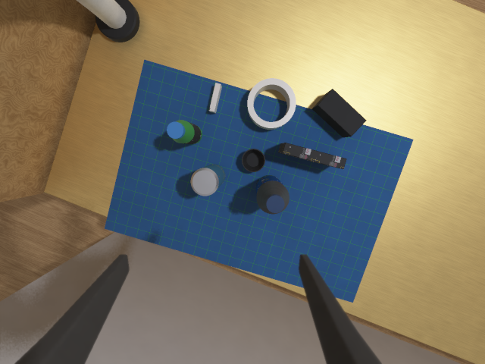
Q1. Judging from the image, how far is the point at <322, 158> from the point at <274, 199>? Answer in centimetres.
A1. 15

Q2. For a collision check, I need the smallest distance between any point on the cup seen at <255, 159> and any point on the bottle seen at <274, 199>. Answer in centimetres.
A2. 2

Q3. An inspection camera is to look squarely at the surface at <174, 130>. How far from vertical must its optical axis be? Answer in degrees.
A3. 0

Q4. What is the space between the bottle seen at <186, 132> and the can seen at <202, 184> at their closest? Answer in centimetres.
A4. 6

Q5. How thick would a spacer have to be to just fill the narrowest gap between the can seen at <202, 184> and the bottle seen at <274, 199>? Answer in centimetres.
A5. 7

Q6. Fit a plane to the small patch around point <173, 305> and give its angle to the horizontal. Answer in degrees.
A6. 90

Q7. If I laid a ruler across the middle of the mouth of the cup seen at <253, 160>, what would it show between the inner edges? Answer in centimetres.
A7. 5

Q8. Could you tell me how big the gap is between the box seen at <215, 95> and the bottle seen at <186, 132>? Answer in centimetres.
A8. 4

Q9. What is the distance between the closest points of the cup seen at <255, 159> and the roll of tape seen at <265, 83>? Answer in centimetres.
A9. 5

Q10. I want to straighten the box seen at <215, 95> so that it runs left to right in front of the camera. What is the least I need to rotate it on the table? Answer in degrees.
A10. 76

